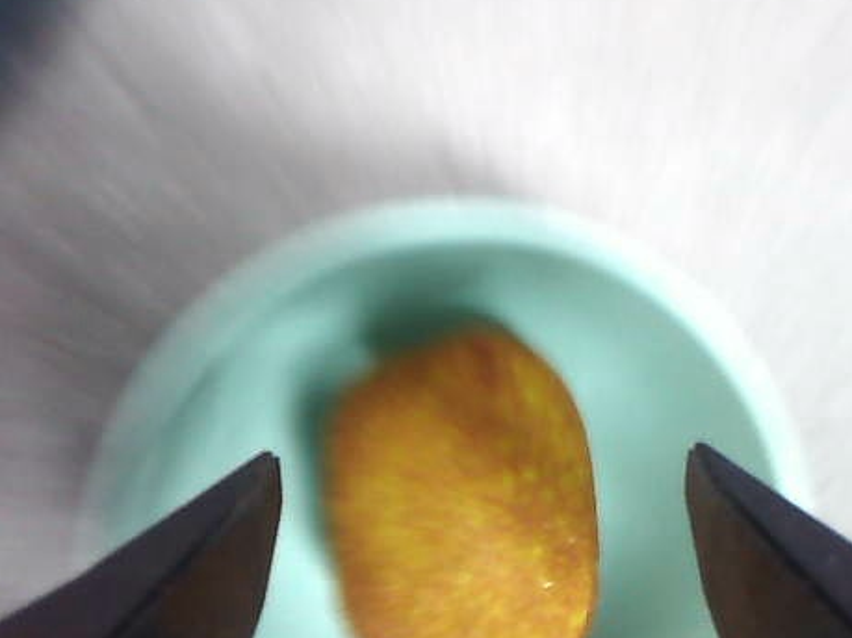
Input: Before approaching the golden oval fruit at 463,512, how far must I move horizontally and vertically to be lined up?
Output: 0.5 cm left, 2.4 cm down
Input: depth from camera for the golden oval fruit at 463,512
Output: 15.2 cm
